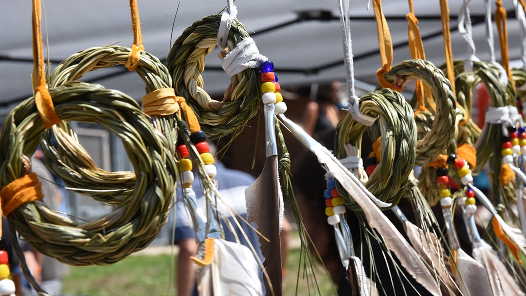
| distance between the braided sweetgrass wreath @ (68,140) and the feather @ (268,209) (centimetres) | 13.4 |
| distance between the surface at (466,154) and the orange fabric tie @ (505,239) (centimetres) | 8.3 |
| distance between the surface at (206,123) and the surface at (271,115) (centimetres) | 4.9 |
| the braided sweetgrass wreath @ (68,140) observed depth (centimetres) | 52.6 |
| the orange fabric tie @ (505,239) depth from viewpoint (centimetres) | 73.8 |
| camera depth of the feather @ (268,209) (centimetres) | 53.9 |
